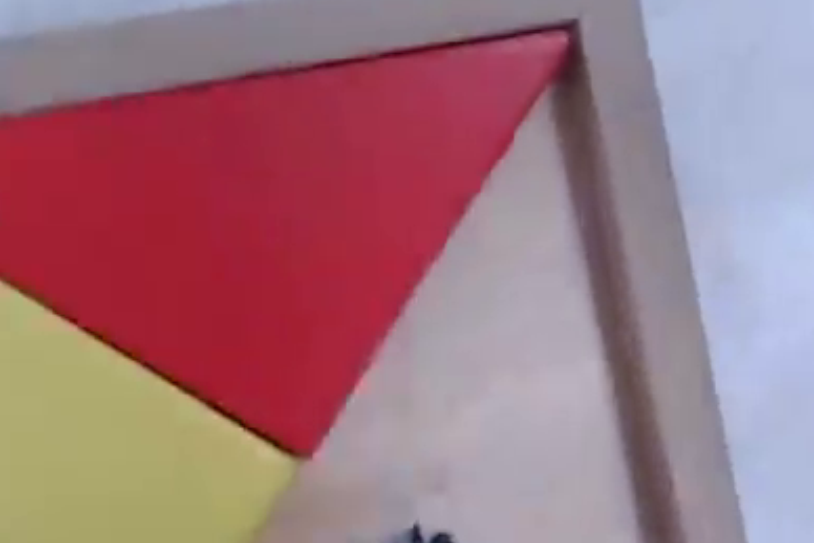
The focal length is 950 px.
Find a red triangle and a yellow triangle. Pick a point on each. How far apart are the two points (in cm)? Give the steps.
Red triangle: at (231, 229), depth ~ 11.9 cm
Yellow triangle: at (43, 523), depth ~ 11.4 cm
Difference in the image plane ~ 4.2 cm
Depth difference = 11.9 - 11.4 = 0.5 cm
Distance = sqrt(difference in the image plane**2 + depth difference**2) = sqrt(4.2**2 + 0.5**2) = 4.2 cm
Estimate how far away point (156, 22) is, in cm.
11.9
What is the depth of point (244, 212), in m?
0.12
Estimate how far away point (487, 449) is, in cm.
13.3
